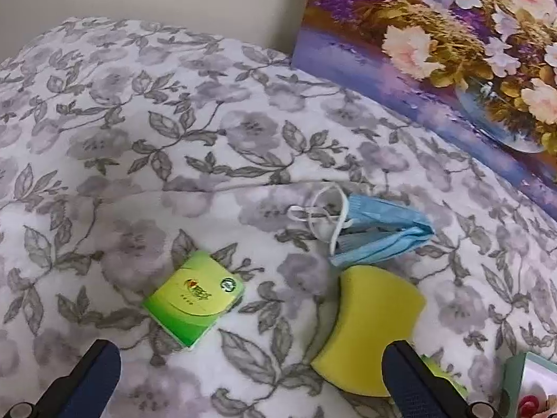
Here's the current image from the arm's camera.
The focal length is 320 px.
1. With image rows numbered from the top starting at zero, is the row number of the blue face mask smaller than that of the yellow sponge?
yes
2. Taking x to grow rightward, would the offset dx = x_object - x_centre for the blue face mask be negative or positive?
positive
